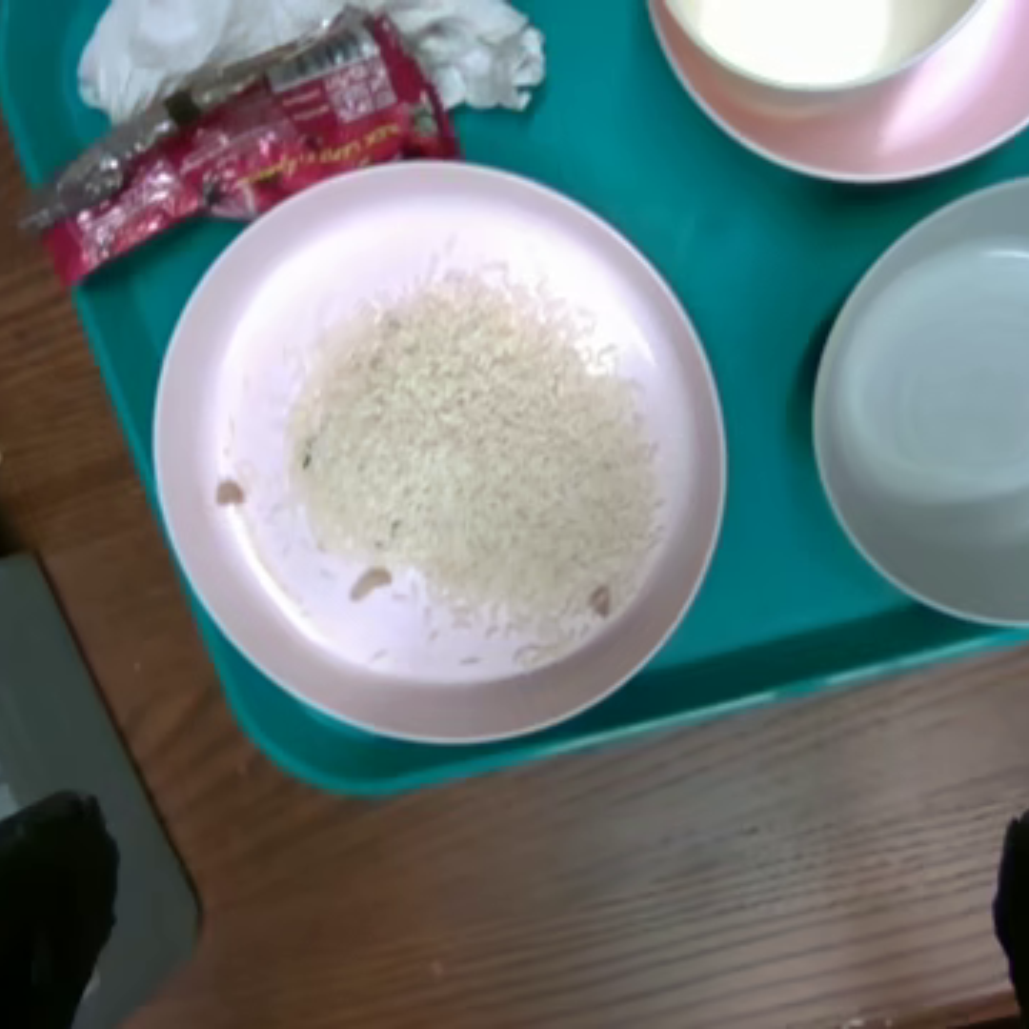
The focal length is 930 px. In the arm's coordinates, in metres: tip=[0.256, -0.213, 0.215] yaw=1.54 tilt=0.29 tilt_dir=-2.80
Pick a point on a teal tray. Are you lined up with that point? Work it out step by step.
Teal tray: pixel (770, 272)
Where the gripper would land: (629, 503)
Error right in the picture ~ 0.042 m
Error up in the picture ~ 0.074 m
Picture right, in the arm's axes = (cos(yaw), sin(yaw)) = (cos(1.54), sin(1.54)) = (0.031, 1.000)
Picture up, in the arm's axes = (-sin(yaw), cos(yaw)) = (-1.000, 0.031)
Move = error right * picture right + error up * picture up = 0.042 * (0.031, 1.000) + 0.074 * (-1.000, 0.031) = (-0.073, 0.044) m
New position = tip + move = (0.256, -0.213) + (-0.073, 0.044) = (0.183, -0.169) m
Length of the move = sqrt((-0.073)**2 + 0.044**2) = 0.085 m
Lined up (within 0.02 m)? 0.085 >= 0.02, so no
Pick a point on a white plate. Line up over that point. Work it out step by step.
White plate: pixel (278, 607)
Where the gripper would land: (629, 503)
Error right in the picture ~ -0.122 m
Error up in the picture ~ -0.041 m
Picture right, in the arm's axes = (cos(yaw), sin(yaw)) = (cos(1.54), sin(1.54)) = (0.031, 1.000)
Picture up, in the arm's axes = (-sin(yaw), cos(yaw)) = (-1.000, 0.031)
Move = error right * picture right + error up * picture up = -0.122 * (0.031, 1.000) + (-0.041) * (-1.000, 0.031) = (0.037, -0.123) m
New position = tip + move = (0.256, -0.213) + (0.037, -0.123) = (0.293, -0.336) m
Length of the move = sqrt(0.037**2 + (-0.123)**2) = 0.128 m
Already lined up (within 0.02 m)? 0.128 >= 0.02, so no
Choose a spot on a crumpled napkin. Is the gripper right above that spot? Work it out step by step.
Crumpled napkin: pixel (478, 52)
Where the gripper would land: (629, 503)
Error right in the picture ~ -0.047 m
Error up in the picture ~ 0.136 m
Picture right, in the arm's axes = (cos(yaw), sin(yaw)) = (cos(1.54), sin(1.54)) = (0.031, 1.000)
Picture up, in the arm's axes = (-sin(yaw), cos(yaw)) = (-1.000, 0.031)
Move = error right * picture right + error up * picture up = -0.047 * (0.031, 1.000) + 0.136 * (-1.000, 0.031) = (-0.137, -0.043) m
New position = tip + move = (0.256, -0.213) + (-0.137, -0.043) = (0.119, -0.256) m
Length of the move = sqrt((-0.137)**2 + (-0.043)**2) = 0.144 m
Lined up (within 0.02 m)? 0.144 >= 0.02, so no
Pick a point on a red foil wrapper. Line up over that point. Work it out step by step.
Red foil wrapper: pixel (230, 158)
Where the gripper would land: (629, 503)
Error right in the picture ~ -0.122 m
Error up in the picture ~ 0.105 m
Picture right, in the arm's axes = (cos(yaw), sin(yaw)) = (cos(1.54), sin(1.54)) = (0.031, 1.000)
Picture up, in the arm's axes = (-sin(yaw), cos(yaw)) = (-1.000, 0.031)
Move = error right * picture right + error up * picture up = -0.122 * (0.031, 1.000) + 0.105 * (-1.000, 0.031) = (-0.109, -0.119) m
New position = tip + move = (0.256, -0.213) + (-0.109, -0.119) = (0.147, -0.332) m
Length of the move = sqrt((-0.109)**2 + (-0.119)**2) = 0.161 m
Already lined up (within 0.02 m)? 0.161 >= 0.02, so no
